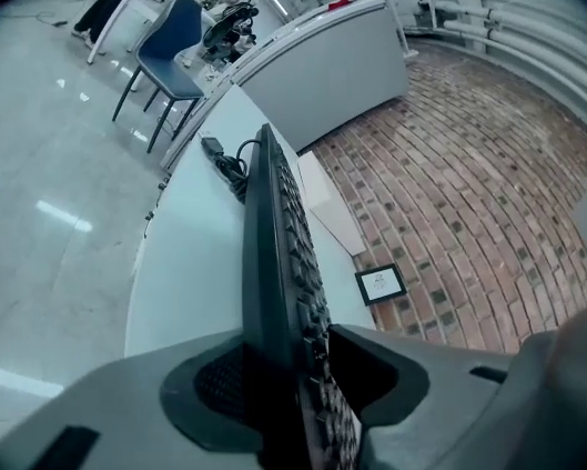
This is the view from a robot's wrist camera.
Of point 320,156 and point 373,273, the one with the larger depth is point 320,156.
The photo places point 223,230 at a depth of fourteen centimetres.
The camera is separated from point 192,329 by eight centimetres.
